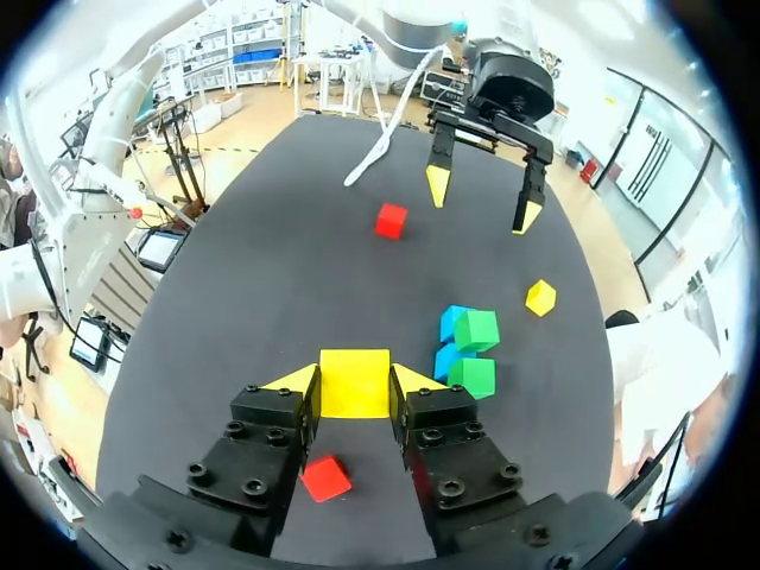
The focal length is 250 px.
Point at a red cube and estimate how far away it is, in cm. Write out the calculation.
Pixel: (392, 216)
Edges: (385, 237), (396, 205)
Apparent size = sqrt((396 - 385)^2 + (237 - 205)^2) = 34 px
True size: about 4.2 cm
Depth = focal length * true size / apparent size = 250 * 4.2 / 34 = 30.9 cm
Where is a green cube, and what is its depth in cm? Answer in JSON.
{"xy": [476, 329], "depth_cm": 19.0}
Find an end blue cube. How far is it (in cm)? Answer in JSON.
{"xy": [455, 311], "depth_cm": 23.1}
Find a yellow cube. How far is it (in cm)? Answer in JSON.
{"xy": [542, 296], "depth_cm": 25.9}
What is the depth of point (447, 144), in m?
0.205
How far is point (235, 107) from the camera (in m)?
2.302
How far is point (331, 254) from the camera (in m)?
0.291
